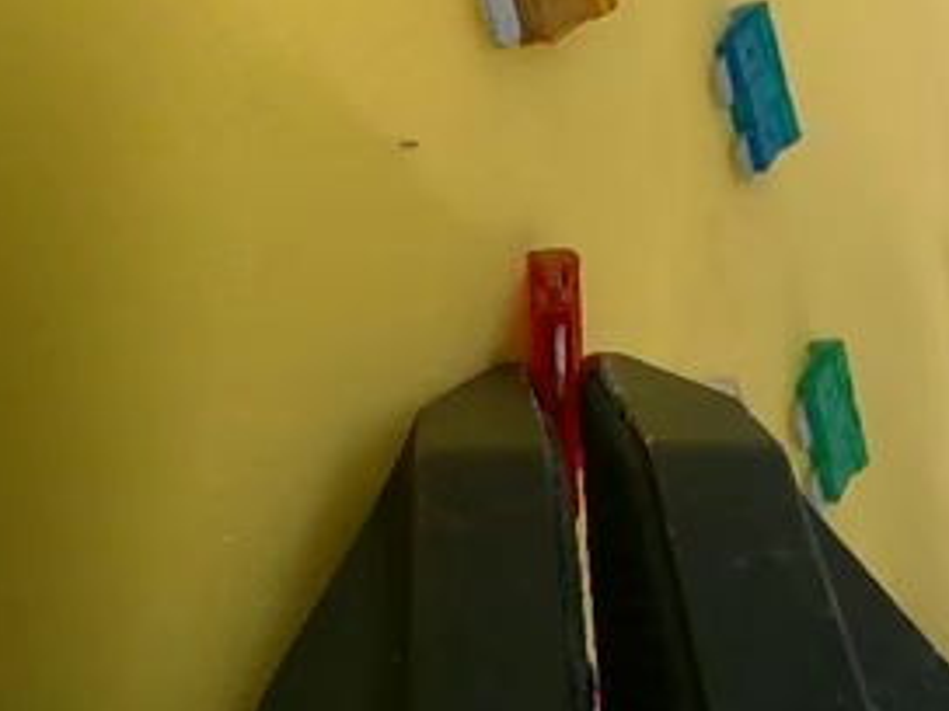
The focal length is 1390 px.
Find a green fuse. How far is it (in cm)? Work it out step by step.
Pixel: (832, 437)
Opposite edges: (812, 345), (843, 491)
Apparent span = √((843 − 812)² + (491 − 345)²) = 149 px
Physical span ≈ 2.0 cm
Distance from the camera = focal length × physical span ÷ apparent span = 1390 × 2.0 ÷ 149 = 18.7 cm
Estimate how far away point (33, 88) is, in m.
0.065
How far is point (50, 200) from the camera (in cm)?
6.5
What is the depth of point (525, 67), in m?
0.115
